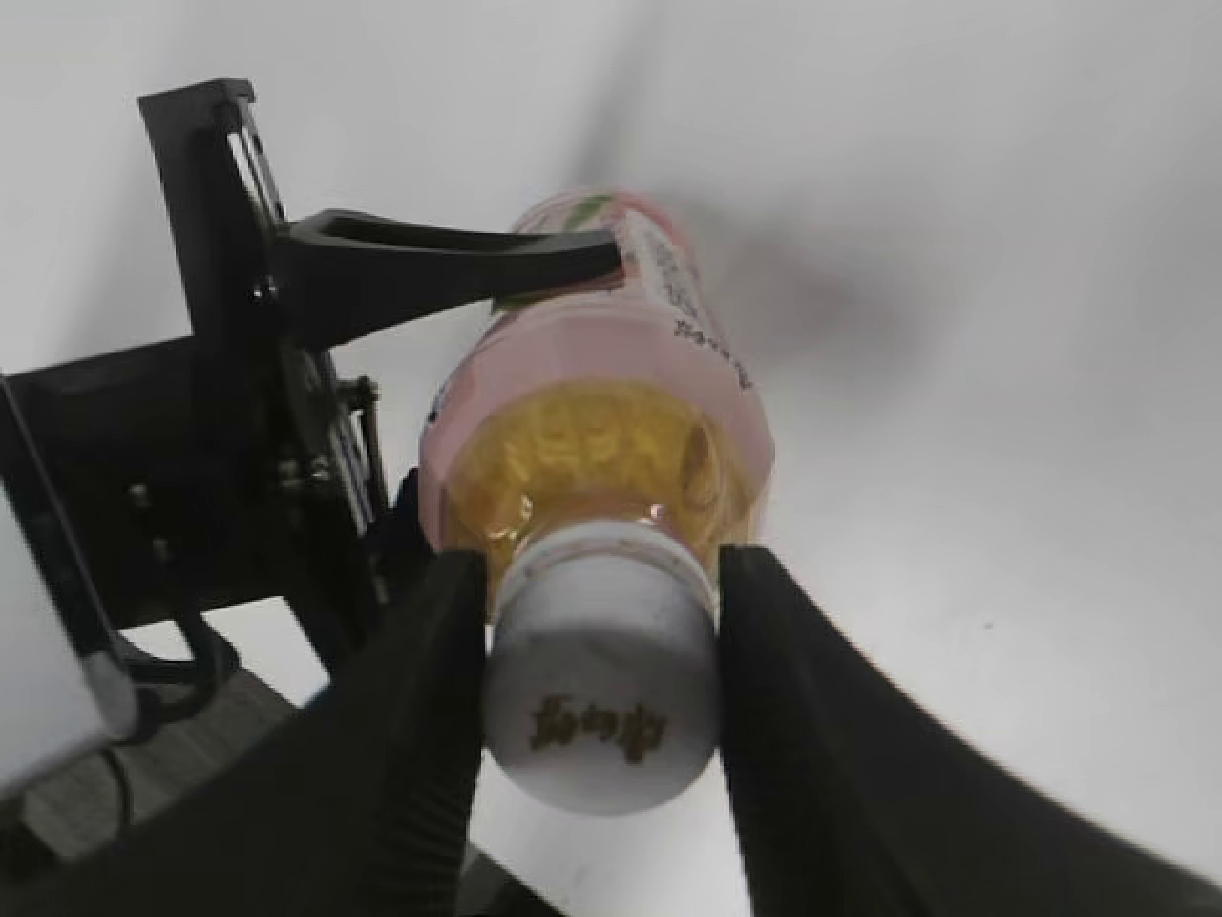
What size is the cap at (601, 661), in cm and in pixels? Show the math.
Actual span ≈ 3.5 cm
Edges: (601, 522), (601, 814)
Span in pixels = 814 − 522 = 292 px
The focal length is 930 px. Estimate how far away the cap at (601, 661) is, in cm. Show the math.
Depth = focal length × actual span ÷ span in pixels = 930 × 3.5 ÷ 292 = 11.1 cm
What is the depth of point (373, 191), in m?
0.40
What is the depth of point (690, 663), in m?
0.11
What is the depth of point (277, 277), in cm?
23.1
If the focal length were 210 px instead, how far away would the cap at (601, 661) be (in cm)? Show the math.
Depth = focal length × actual span ÷ span in pixels = 210 × 3.5 ÷ 292 = 2.5 cm
